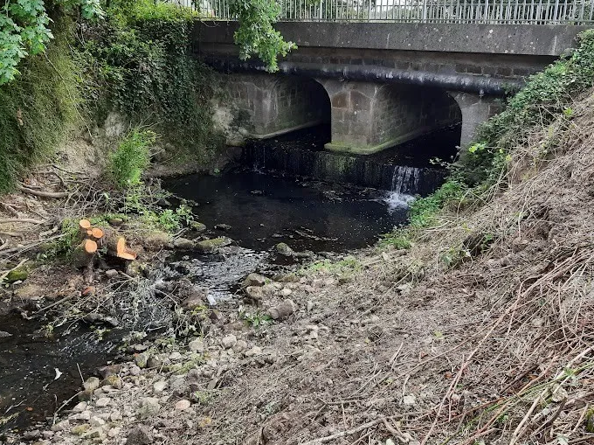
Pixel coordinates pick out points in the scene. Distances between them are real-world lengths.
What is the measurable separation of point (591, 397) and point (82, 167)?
395 inches

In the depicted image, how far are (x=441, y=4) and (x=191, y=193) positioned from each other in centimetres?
660

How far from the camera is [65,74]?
976 cm

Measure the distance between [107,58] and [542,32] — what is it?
8.74 meters

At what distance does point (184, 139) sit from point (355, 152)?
4197 millimetres

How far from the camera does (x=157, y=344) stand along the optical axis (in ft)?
21.0

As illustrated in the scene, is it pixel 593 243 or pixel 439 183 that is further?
pixel 439 183

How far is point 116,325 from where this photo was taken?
22.5 ft

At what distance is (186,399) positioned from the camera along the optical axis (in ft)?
15.8

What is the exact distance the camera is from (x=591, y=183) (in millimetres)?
5319

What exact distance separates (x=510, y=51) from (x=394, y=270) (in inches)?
233

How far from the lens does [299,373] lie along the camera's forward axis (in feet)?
14.1

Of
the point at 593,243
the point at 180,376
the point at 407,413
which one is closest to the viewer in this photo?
the point at 407,413

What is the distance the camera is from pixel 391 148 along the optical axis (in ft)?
45.0

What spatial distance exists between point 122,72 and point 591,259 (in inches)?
424

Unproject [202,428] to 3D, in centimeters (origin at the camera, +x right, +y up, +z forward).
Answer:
(-72, -156, 428)

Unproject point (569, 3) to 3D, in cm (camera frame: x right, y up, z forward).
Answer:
(486, 390, 965)

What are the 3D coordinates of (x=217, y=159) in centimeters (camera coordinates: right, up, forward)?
(-202, 161, 1413)

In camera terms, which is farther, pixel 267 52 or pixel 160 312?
pixel 267 52

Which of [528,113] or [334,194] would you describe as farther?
[334,194]

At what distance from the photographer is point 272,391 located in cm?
421

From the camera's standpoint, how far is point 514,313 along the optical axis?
3762 millimetres

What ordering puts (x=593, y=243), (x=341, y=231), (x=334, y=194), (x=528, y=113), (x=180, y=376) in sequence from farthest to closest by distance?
(x=334, y=194) > (x=341, y=231) > (x=528, y=113) > (x=180, y=376) > (x=593, y=243)
